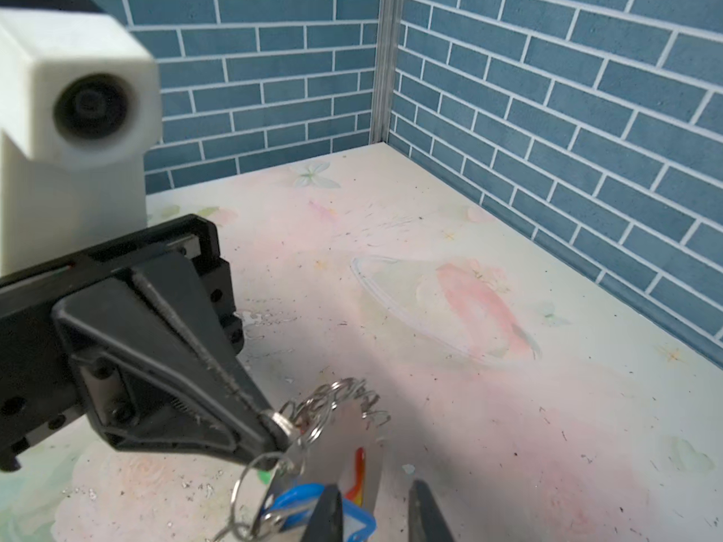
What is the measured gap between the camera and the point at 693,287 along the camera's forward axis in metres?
0.483

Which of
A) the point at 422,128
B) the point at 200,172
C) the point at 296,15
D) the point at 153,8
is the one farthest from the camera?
the point at 422,128

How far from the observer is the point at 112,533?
0.291m

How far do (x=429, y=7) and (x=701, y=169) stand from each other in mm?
507

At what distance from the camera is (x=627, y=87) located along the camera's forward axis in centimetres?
48.3

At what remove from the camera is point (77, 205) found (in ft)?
0.416

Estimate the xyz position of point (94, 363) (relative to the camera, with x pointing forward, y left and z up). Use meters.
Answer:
(0.117, 0.081, -0.027)

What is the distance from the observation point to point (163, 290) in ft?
0.434

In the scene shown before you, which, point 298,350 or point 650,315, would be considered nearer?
point 298,350

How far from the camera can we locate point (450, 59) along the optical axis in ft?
2.299

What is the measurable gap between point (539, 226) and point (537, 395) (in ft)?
1.081

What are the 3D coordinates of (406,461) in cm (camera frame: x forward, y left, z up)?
(34.6, -4.2, -16.5)

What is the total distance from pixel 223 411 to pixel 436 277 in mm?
452

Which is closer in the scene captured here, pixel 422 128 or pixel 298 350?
pixel 298 350

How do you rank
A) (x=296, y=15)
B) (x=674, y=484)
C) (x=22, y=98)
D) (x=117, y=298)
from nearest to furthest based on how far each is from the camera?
(x=22, y=98)
(x=117, y=298)
(x=674, y=484)
(x=296, y=15)

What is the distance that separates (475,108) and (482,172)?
0.105m

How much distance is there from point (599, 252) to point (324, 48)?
1.952 ft

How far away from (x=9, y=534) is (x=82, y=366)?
293 mm

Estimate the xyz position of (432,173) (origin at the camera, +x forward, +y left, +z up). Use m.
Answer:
(0.827, -0.156, 0.194)

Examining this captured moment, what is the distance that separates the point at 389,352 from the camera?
43.9 centimetres

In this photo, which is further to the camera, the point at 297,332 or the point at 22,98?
the point at 297,332

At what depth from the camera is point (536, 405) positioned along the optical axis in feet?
1.310

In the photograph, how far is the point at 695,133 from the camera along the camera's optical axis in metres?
0.440
